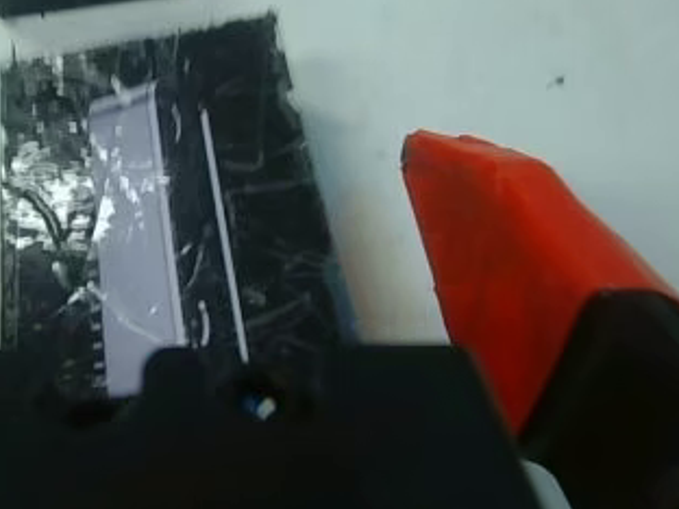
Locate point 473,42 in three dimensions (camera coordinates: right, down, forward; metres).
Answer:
(0.031, -0.050, 0.162)

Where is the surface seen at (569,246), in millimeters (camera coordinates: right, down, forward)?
(27, -1, 89)

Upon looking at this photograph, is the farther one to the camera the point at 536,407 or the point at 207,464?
the point at 536,407

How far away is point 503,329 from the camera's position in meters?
0.098

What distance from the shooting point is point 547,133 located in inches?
6.08

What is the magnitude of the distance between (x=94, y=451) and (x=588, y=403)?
0.061 m

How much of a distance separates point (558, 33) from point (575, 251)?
0.093 metres

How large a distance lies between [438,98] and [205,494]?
4.92 inches

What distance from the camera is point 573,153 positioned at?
153 mm

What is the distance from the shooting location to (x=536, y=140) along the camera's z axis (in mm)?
154

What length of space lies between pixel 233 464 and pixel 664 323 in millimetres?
51

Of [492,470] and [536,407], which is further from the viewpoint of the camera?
[536,407]

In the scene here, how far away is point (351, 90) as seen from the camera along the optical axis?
0.519ft

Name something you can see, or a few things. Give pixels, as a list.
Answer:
- lid (162,203)

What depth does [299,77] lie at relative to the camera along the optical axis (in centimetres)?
15.9

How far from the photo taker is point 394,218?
149 mm

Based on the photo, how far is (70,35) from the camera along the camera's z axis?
16.3cm

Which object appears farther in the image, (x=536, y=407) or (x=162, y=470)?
(x=536, y=407)
